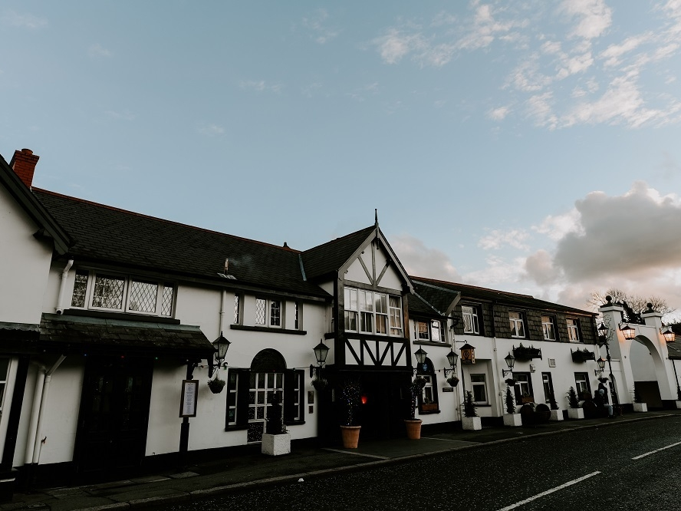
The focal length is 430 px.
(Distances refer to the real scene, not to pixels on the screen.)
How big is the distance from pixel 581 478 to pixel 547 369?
58.7 feet

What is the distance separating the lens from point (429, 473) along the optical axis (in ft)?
36.8

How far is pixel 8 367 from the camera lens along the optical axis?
9614 millimetres

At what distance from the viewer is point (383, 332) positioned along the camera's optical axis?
18.6 meters

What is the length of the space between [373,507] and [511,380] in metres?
17.3

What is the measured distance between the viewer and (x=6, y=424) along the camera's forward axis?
9.41 metres

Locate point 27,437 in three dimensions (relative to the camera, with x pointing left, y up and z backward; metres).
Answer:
(7.48, -4.35, -10.36)

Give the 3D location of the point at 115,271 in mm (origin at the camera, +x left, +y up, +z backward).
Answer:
(6577, -464, -12670)

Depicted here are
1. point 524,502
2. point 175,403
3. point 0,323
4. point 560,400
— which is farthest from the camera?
point 560,400

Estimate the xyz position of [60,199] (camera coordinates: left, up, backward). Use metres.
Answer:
(9.56, 1.92, -14.79)

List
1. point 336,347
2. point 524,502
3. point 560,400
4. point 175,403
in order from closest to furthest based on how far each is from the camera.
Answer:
1. point 524,502
2. point 175,403
3. point 336,347
4. point 560,400

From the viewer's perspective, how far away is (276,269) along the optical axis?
1831 cm

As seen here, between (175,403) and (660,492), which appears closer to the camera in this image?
(660,492)

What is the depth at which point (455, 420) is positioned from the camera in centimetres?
2125

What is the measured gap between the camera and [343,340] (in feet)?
55.2

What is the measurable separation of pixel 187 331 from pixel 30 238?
4.79m

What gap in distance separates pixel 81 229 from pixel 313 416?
1015cm

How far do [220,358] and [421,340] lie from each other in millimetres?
10723

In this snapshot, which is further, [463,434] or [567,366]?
[567,366]

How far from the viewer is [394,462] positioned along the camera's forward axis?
12.9 m

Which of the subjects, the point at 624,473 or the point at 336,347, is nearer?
the point at 624,473

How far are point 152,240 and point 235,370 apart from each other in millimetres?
5509

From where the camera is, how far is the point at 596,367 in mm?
29032
